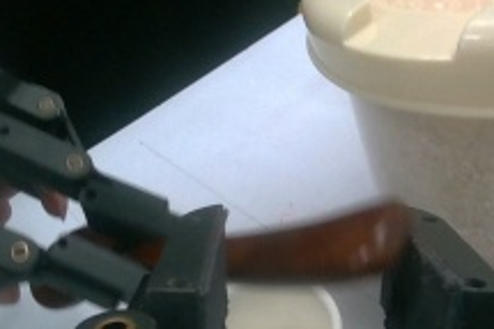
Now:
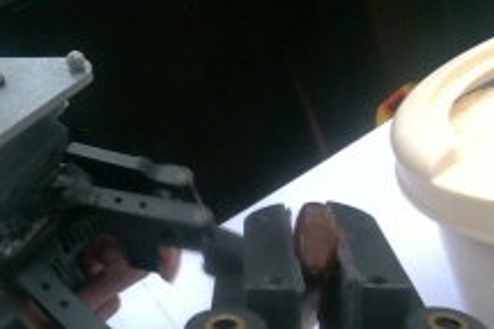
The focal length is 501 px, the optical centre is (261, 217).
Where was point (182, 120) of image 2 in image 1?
[85, 14]
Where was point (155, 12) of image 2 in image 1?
out of view
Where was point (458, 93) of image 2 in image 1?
out of view
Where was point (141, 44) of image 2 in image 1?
out of view
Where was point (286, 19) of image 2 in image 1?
out of view
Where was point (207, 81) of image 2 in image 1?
out of view
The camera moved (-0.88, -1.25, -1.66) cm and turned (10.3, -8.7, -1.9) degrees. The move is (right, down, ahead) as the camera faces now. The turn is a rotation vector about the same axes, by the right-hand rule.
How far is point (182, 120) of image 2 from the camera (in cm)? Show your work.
Same point in image 1: (85, 14)
Lens distortion: small
With the camera's turn undone = (85, 14) rotated by (-10.3, 8.7, 1.9) degrees = (178, 114)
Parallax in y = 114 - 120 = -6 px, too small to triangulate
Depth by eye ≈ 120.7 cm
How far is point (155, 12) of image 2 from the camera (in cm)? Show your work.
Same point in image 1: out of view, so can't triangulate
Depth by eye ≈ 110.1 cm
